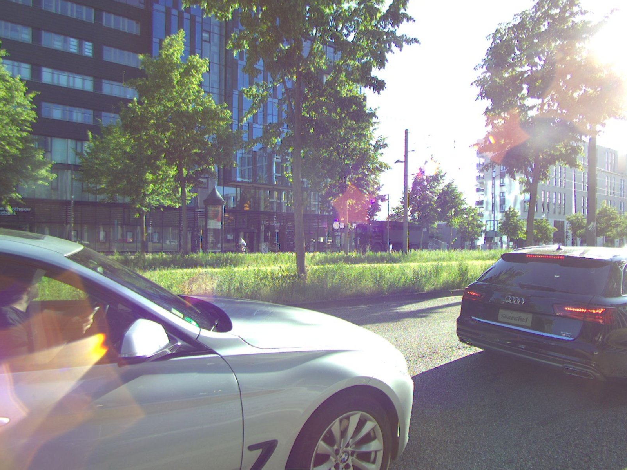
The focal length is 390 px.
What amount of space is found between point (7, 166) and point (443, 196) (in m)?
28.6

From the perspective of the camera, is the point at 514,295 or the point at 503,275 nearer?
the point at 514,295

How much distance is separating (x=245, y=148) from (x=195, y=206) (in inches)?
1470

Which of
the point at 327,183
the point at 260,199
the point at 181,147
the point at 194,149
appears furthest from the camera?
the point at 260,199

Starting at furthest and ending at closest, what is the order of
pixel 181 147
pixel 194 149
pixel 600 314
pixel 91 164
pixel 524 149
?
1. pixel 91 164
2. pixel 194 149
3. pixel 181 147
4. pixel 524 149
5. pixel 600 314

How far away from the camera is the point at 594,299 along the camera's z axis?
12.2 ft

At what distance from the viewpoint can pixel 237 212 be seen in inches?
2173

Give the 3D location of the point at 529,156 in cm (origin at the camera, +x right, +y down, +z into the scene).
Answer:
(853, -298, 1571)

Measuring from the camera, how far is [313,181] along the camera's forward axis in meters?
22.4

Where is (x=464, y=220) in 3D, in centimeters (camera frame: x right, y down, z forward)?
(1910, -174, 4989)

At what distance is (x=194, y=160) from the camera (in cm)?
1876

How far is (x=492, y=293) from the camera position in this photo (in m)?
4.42

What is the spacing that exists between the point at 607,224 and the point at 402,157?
205 feet

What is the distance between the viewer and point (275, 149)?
340 inches

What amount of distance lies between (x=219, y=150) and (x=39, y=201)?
2744 centimetres

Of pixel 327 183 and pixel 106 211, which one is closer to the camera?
pixel 327 183

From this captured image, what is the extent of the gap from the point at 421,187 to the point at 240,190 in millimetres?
26633

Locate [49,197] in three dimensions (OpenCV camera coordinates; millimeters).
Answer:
(-25549, -3477, 36207)

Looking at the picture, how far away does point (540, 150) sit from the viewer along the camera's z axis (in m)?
14.1

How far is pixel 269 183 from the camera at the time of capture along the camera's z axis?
4799cm

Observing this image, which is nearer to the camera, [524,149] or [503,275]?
[503,275]

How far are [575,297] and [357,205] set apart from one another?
37.9m

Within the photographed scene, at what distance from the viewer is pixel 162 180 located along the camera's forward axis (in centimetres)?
2641
